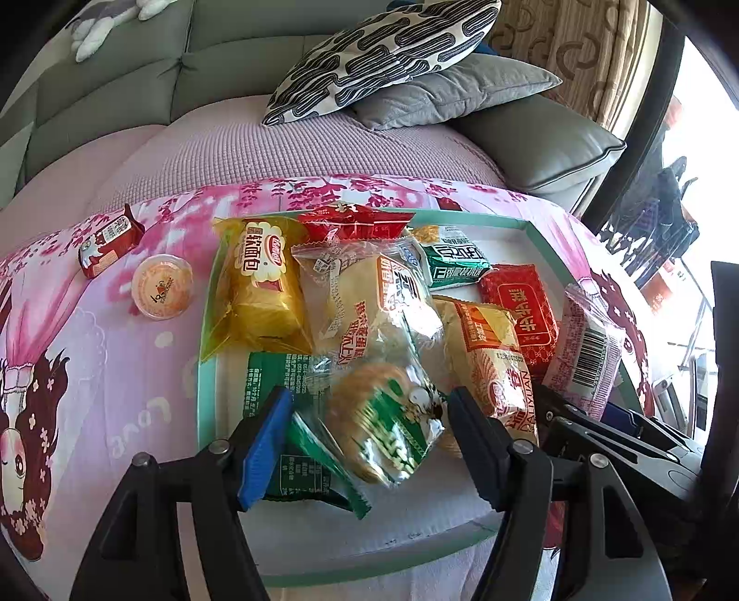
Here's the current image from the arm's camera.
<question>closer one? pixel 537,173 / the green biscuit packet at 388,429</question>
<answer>The green biscuit packet at 388,429</answer>
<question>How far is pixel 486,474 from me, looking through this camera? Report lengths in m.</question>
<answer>About 0.070 m</answer>
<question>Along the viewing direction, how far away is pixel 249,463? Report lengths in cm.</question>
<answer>About 7.0 cm</answer>
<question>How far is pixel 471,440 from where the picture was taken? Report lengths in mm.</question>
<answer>About 84 mm</answer>
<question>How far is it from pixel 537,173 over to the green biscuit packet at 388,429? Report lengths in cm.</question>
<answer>About 48.1 cm</answer>
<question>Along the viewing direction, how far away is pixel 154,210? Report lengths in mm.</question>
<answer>About 229 mm</answer>
